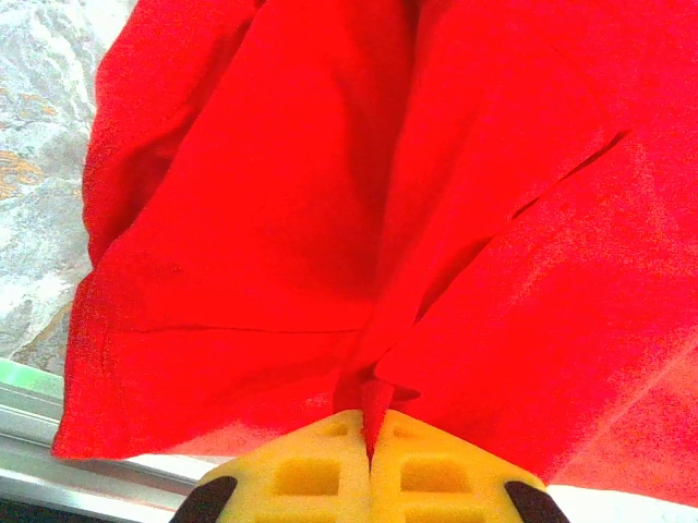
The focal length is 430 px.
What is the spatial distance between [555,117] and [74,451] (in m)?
0.18

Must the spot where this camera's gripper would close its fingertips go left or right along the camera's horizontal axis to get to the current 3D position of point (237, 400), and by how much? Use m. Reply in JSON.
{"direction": "left", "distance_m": 0.041}

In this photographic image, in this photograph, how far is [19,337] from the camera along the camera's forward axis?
0.14 meters

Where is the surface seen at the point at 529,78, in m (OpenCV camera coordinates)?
(0.051, -0.054, 0.124)

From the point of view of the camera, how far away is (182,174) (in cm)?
12.9

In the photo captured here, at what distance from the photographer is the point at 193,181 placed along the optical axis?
0.13 m

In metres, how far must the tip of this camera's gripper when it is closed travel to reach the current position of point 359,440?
0.02

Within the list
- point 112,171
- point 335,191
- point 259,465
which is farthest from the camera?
point 335,191

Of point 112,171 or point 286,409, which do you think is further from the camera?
point 286,409

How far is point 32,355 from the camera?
13.9 cm

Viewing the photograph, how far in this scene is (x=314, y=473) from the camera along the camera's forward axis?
0.07 metres

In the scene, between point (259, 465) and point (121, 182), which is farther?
point (121, 182)

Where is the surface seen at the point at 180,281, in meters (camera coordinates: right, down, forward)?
(-0.054, 0.006, 0.133)

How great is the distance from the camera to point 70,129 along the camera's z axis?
0.13 meters

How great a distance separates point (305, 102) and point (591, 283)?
108 mm

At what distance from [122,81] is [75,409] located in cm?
10.3

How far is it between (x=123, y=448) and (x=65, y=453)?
0.057 ft

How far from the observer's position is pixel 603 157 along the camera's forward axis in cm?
13.4

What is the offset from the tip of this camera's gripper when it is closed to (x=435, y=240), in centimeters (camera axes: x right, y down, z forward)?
(2.2, -4.1, 3.0)

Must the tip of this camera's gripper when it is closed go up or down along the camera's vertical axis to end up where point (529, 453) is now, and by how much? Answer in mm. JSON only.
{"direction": "down", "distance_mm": 23}

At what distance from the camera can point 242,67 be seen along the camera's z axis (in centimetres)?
12.9

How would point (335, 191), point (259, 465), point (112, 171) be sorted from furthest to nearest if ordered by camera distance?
point (335, 191) → point (112, 171) → point (259, 465)

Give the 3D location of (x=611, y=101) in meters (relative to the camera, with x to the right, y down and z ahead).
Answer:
(0.080, -0.050, 0.132)

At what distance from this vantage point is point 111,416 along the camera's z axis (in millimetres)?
139
